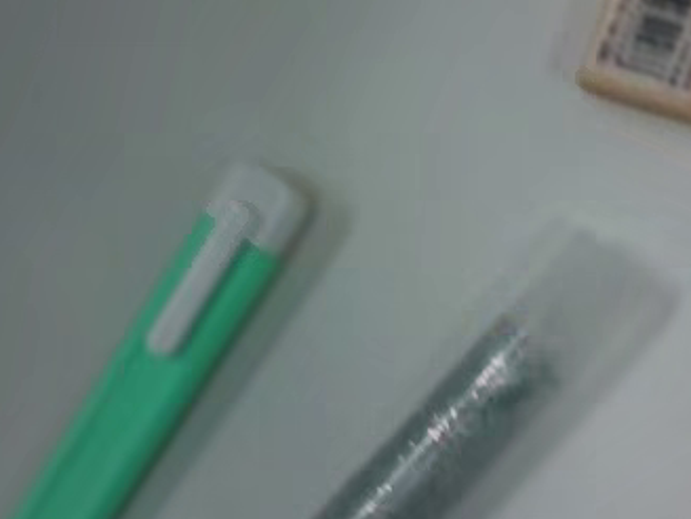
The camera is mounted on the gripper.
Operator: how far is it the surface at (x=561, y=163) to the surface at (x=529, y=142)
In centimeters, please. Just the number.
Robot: 0.7
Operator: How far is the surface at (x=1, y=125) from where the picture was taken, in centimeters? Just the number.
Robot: 26.1
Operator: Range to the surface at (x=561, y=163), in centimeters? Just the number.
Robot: 23.0
